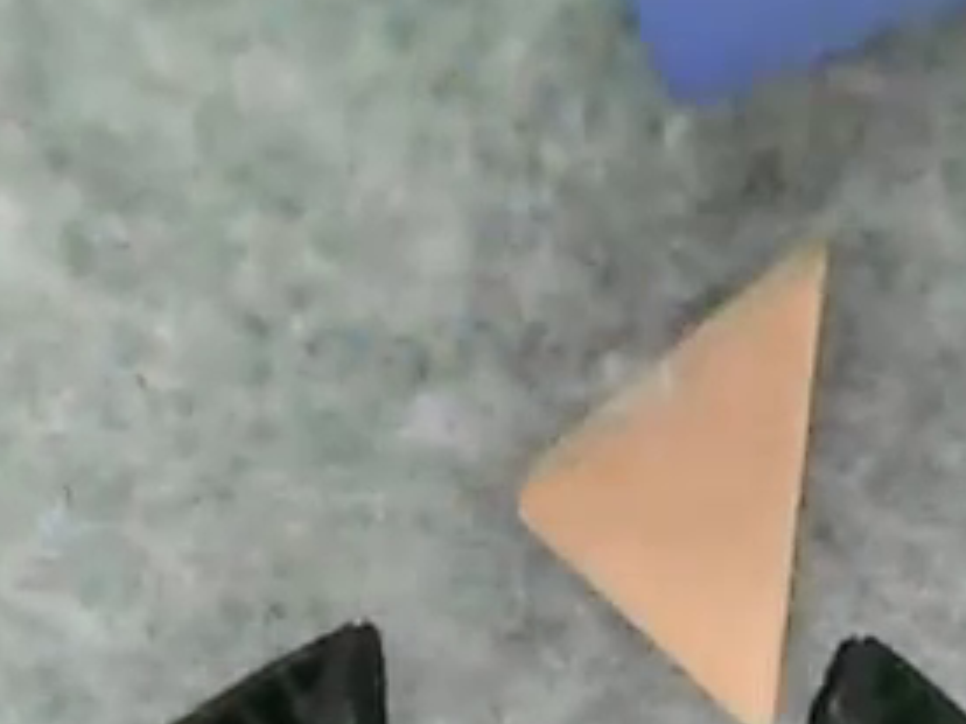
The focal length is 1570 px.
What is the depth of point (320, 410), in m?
0.145
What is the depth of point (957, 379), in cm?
14.0
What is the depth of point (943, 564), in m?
0.148
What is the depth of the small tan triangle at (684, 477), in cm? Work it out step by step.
Real span ≈ 2.4 cm
Endpoints: (541, 461), (802, 491)
Apparent span = √((802 − 541)² + (491 − 461)²) = 263 px
Depth = focal length × real span / apparent span = 1570 × 2.4 / 263 = 14.3 cm
